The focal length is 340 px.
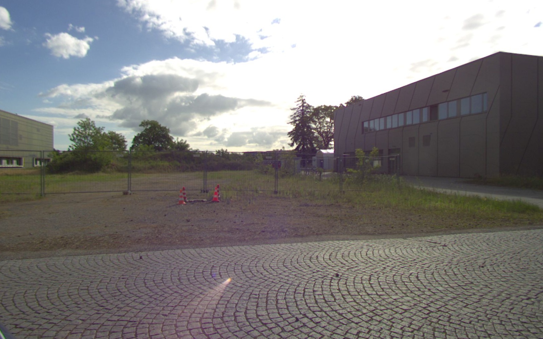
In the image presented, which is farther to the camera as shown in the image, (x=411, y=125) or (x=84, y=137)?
(x=84, y=137)

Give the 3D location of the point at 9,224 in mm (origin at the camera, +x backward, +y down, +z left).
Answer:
(-8462, 1359, 6704)

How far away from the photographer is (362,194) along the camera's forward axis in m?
16.1

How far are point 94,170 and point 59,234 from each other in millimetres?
45718

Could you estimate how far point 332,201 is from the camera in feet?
45.2

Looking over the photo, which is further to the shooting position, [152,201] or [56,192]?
[56,192]

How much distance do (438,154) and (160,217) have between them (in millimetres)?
30729

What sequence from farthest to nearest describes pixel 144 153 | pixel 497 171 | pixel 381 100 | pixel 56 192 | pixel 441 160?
pixel 144 153 → pixel 381 100 → pixel 441 160 → pixel 497 171 → pixel 56 192

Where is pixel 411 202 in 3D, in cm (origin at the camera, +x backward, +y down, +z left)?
(-1179, 111, -489)

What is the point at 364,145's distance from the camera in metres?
46.3

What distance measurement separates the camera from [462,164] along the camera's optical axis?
30.3 meters

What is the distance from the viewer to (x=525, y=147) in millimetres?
27500

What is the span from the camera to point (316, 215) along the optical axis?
9.95 meters

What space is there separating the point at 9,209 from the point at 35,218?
2.81 meters

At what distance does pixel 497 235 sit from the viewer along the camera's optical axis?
7.25 meters

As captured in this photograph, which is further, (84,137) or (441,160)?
(84,137)

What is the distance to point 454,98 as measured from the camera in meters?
31.1

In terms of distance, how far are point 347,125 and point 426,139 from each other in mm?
17130

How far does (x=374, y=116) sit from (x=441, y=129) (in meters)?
11.9

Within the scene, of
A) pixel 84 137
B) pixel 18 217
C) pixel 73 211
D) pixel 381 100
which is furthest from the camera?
pixel 84 137

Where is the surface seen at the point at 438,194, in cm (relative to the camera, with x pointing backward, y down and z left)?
(-1528, 111, -753)

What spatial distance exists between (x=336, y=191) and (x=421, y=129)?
22698mm

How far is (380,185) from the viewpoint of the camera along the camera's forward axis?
19162mm
